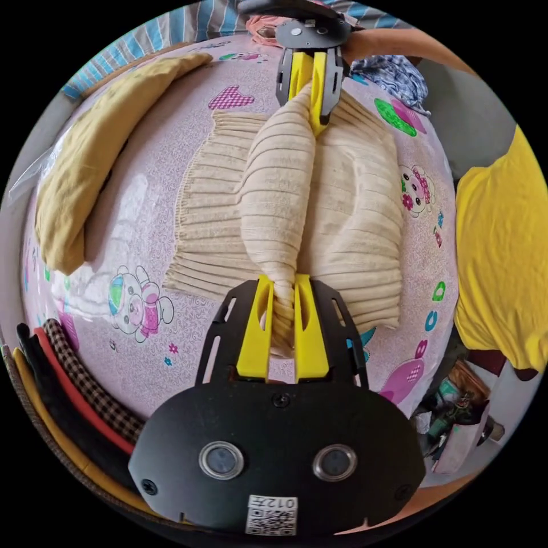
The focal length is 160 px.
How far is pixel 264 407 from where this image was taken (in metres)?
0.044

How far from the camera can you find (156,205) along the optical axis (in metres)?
0.169

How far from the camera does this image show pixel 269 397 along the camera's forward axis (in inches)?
1.88

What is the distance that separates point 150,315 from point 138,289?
40 mm

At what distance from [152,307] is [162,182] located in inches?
6.71

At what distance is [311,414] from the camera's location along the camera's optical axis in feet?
0.138

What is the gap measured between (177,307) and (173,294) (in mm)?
17

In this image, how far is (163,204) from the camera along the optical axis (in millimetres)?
168

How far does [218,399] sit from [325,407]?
3.8 centimetres

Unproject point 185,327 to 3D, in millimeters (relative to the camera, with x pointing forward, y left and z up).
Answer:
(183, 115, -63)

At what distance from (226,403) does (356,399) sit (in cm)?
4.7

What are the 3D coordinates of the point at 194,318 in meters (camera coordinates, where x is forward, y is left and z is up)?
(0.183, 0.100, -0.051)

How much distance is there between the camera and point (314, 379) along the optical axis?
0.061 m

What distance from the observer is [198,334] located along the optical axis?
0.609 feet

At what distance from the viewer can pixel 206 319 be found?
0.184 m

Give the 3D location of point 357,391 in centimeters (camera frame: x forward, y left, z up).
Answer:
(4.7, -3.1, -4.3)

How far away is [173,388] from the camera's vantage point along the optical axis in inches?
7.14

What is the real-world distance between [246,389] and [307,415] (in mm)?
23
